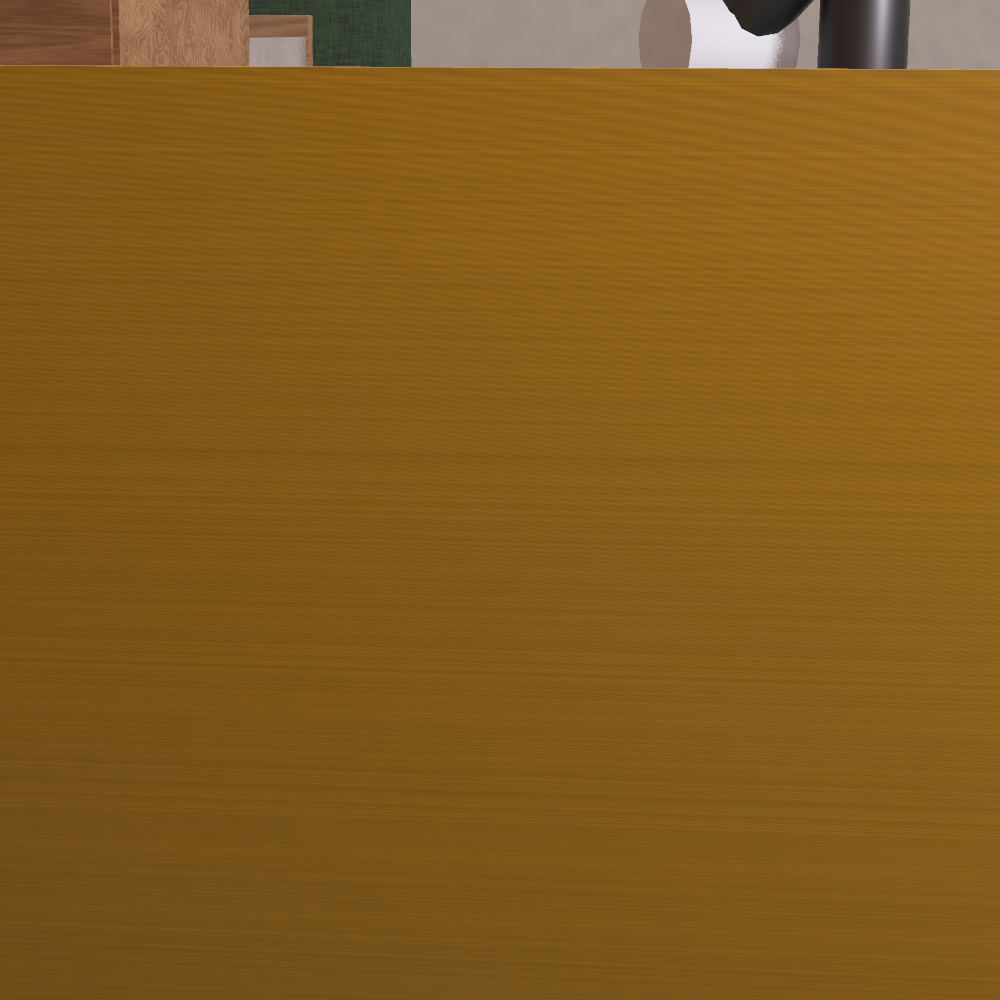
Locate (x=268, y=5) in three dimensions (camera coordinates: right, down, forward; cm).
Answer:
(-28.6, -61.1, 301.3)

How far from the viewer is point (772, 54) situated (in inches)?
80.63

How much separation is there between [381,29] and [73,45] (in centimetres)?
122.3

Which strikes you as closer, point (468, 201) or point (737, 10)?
point (468, 201)

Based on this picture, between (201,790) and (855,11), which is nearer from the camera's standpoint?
(201,790)

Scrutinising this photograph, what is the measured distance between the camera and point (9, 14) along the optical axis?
1827 millimetres

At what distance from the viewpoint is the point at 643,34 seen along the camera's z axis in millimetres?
2088

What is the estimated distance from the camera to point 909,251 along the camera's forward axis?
1.36 metres

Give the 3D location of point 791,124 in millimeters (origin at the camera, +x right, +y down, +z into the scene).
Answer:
(162, -208, 1353)

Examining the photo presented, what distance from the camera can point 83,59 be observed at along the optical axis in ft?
5.96

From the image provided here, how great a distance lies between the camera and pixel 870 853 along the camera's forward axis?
4.686 ft

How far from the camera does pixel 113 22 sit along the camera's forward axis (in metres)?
1.81

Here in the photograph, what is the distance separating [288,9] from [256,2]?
4.1 centimetres

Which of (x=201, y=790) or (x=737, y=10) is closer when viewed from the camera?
(x=201, y=790)

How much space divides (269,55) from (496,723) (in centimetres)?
91.0

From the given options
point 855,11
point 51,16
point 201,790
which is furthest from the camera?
point 855,11

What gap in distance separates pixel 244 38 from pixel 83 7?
0.839 feet

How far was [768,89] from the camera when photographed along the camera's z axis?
1350 millimetres

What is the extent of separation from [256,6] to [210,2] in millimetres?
1065

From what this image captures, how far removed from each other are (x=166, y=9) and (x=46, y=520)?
59.7 cm

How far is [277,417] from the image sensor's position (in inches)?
55.67

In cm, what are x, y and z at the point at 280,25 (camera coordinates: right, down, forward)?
(-20.2, -43.6, 224.2)

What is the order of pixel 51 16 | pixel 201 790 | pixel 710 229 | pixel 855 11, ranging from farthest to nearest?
pixel 855 11
pixel 51 16
pixel 201 790
pixel 710 229
